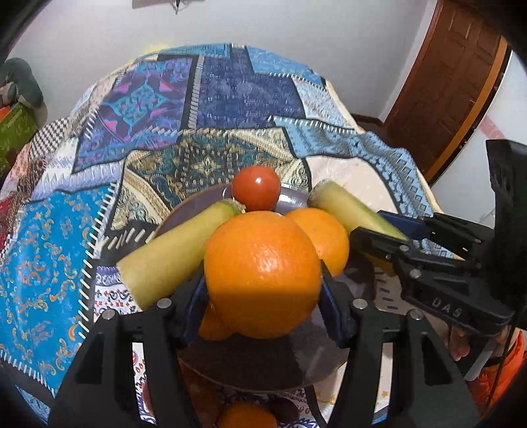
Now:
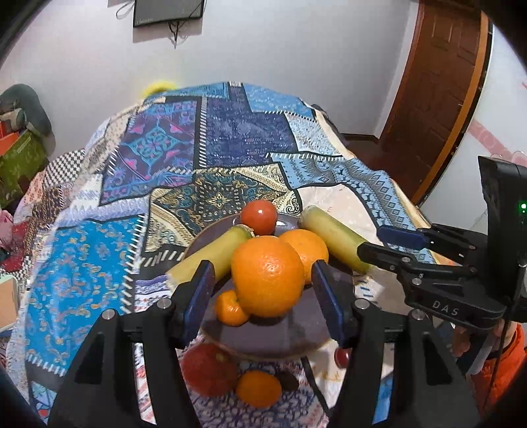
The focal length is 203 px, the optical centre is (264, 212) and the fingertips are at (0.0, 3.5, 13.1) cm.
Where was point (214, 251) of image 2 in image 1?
[189, 234]
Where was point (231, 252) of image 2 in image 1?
[209, 235]
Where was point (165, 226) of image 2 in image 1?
[135, 197]
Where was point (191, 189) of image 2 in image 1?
[174, 151]
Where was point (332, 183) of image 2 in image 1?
[346, 155]
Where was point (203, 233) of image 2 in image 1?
[182, 207]
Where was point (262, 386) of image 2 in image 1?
[253, 419]
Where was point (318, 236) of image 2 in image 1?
[336, 219]
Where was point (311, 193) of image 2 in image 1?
[322, 164]
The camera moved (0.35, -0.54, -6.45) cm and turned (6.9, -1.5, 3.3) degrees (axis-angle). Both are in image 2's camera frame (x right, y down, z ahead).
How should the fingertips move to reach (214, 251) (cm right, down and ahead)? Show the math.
In image 1: (189, 234)
Lens distortion: small
With the camera's turn undone = (189, 234) rotated by (-6.9, 1.5, -3.3) degrees = (196, 263)
Shift in x = 196 - 214 = -18 px
Pixels from centre = 196 - 264 = -68 px
Depth = (focal length × move right - pixels from centre × move ahead) / shift = (203 × 0.35 - (-68) × (-6.45)) / (-18) = (71.05 - 438.6) / (-18) = -367.55 / (-18) = 20.4 cm
Right of the camera ≈ -5.2 cm
Down from the camera ≈ 4.0 cm
Offset = (right, down, depth) - fingertips = (-5.2, 4.0, 20.4) - (0.0, 3.5, 13.1) = (-5.2, 0.5, 7.3) cm
Is that point where the fingertips would close? no
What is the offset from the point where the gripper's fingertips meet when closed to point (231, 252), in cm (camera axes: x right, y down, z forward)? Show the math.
In image 1: (209, 235)
Lens distortion: too large to triangulate
Depth ≈ 20.6 cm
Right of the camera = (x - centre x) × depth / focal length = (231 - 264) × 20.6 / 203 = -3.3 cm
Down from the camera = (y - centre y) × depth / focal length = (252 - 212) × 20.6 / 203 = 4.1 cm
Offset = (right, down, depth) - fingertips = (-3.3, 4.1, 20.6) - (0.0, 3.5, 13.1) = (-3.3, 0.6, 7.5) cm
Is that point where the fingertips would close? no
